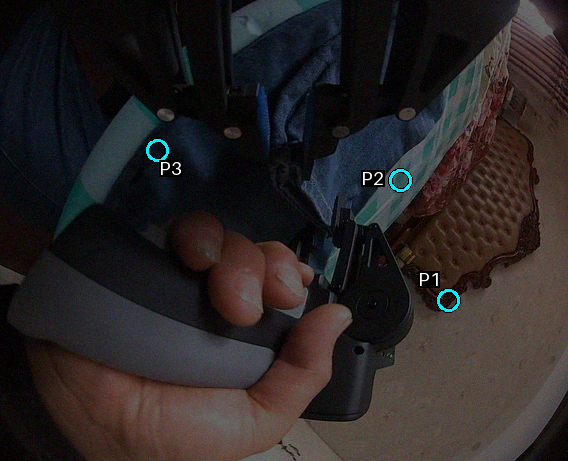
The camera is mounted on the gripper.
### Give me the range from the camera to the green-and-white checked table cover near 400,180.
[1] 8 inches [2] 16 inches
2

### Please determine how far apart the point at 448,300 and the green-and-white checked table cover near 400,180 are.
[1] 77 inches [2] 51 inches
2

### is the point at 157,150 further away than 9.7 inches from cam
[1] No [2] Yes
1

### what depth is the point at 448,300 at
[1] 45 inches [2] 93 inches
1

